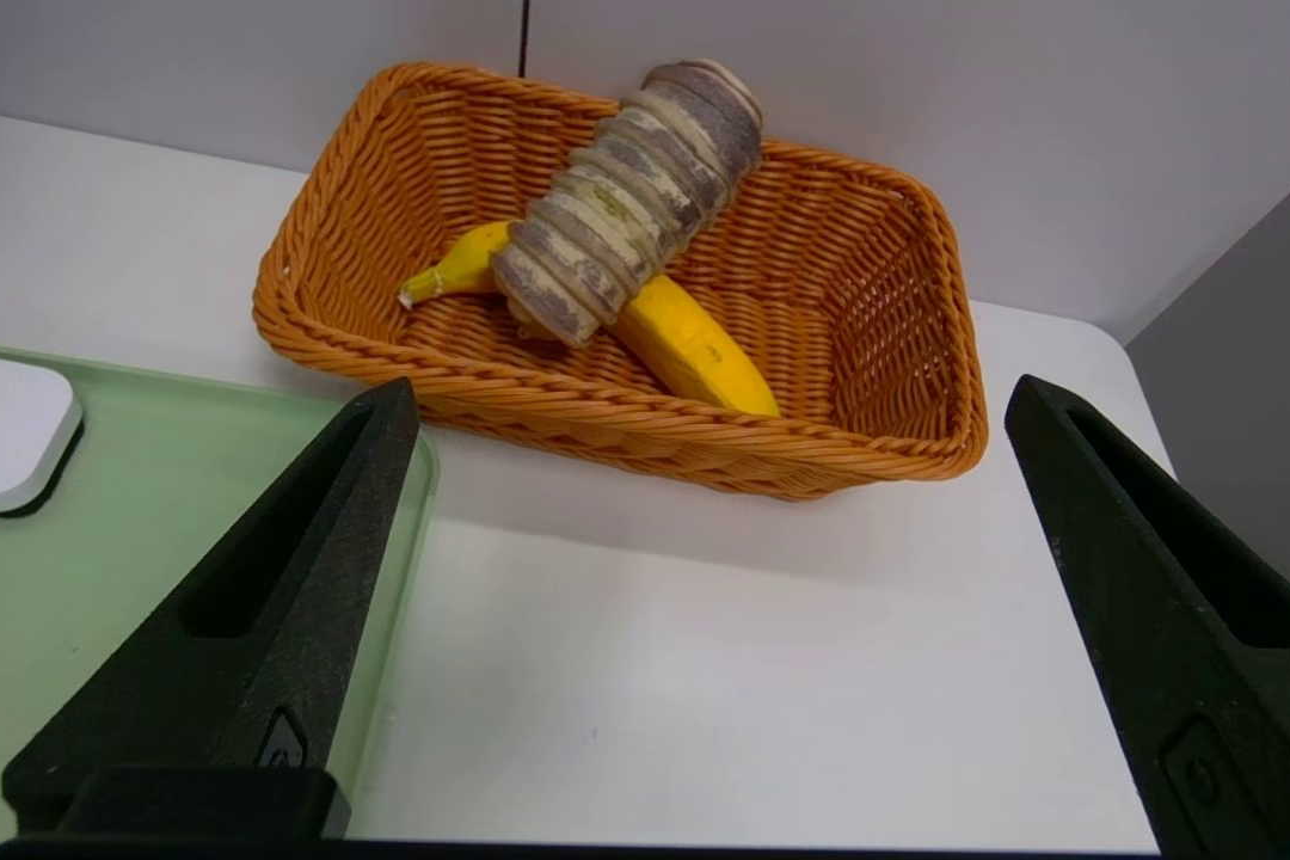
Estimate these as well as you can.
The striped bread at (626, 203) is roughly six centimetres across.
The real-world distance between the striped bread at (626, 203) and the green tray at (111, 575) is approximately twenty-six centimetres.
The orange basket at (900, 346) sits thirty-eight centimetres from the camera.
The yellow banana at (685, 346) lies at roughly thirty-six centimetres from the camera.
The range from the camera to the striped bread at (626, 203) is thirty-four centimetres.
